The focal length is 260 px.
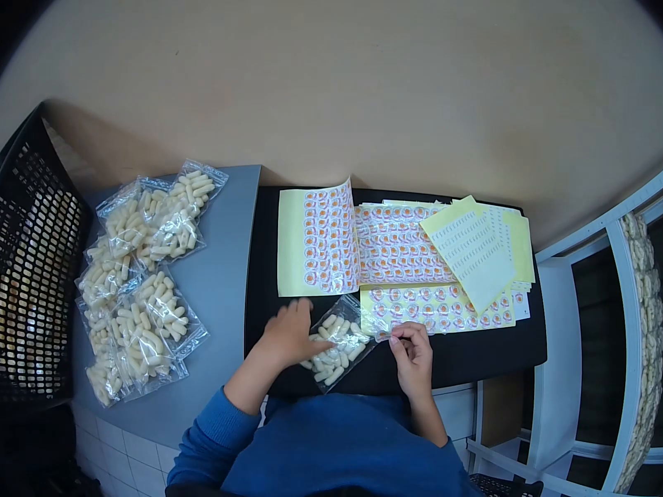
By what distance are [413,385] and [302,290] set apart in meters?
0.23

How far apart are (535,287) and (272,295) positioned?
0.57 m

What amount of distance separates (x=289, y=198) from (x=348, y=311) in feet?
0.80

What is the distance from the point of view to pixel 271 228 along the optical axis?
0.45 metres

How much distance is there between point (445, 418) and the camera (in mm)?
1061

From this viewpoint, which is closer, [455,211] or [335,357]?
[335,357]

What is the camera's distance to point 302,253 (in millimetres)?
447

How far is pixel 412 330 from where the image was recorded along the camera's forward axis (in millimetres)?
340

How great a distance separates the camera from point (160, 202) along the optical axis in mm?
385

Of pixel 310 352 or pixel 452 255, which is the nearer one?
pixel 310 352

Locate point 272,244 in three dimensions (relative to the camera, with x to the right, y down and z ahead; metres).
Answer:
(-0.103, -0.007, 0.440)

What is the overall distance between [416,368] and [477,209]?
0.36 m

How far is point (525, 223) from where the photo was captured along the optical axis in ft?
1.61

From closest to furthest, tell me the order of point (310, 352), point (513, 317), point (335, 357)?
1. point (310, 352)
2. point (335, 357)
3. point (513, 317)

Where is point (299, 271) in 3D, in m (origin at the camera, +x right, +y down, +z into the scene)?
(-0.055, 0.039, 0.435)

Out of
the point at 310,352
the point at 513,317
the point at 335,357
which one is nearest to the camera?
the point at 310,352

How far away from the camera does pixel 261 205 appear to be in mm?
432

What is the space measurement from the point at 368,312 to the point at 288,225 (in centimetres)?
21.0

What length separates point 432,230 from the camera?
0.46 meters

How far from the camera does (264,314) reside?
381 mm

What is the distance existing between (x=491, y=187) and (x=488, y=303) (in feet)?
0.98

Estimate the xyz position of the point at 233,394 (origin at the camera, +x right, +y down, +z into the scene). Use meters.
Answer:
(-0.116, 0.168, 0.246)

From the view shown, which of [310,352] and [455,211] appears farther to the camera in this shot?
[455,211]
